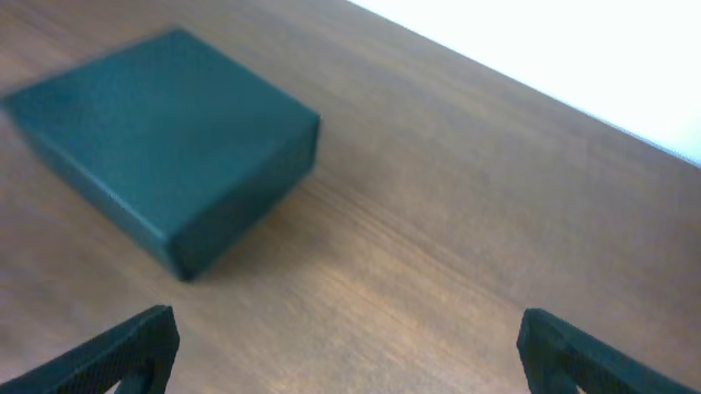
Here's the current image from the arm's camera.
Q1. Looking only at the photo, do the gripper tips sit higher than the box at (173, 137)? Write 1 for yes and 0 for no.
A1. 0

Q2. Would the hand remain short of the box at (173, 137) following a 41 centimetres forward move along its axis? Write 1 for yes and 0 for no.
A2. 0

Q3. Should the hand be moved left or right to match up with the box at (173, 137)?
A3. left

